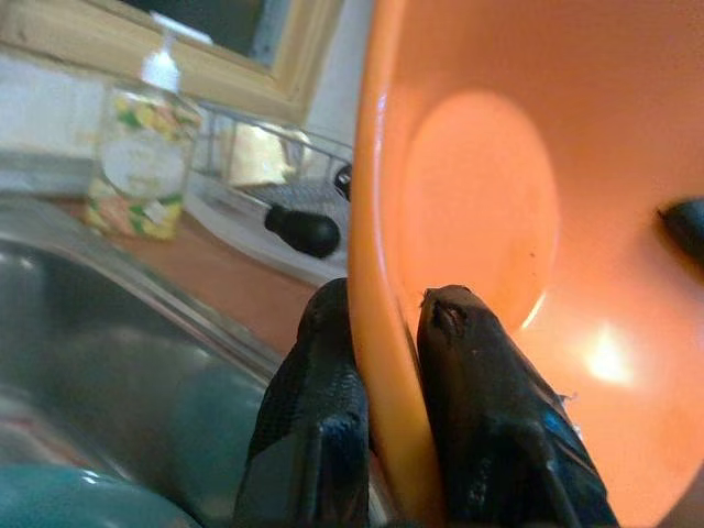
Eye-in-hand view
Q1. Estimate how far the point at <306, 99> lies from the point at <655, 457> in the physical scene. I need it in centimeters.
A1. 67.6 cm

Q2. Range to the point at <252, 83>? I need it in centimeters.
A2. 63.5 cm

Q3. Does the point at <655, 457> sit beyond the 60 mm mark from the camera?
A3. yes

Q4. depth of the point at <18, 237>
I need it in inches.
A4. 12.3 in

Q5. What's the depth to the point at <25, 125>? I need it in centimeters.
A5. 38.6 cm

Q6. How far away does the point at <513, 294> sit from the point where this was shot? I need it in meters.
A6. 0.145 m

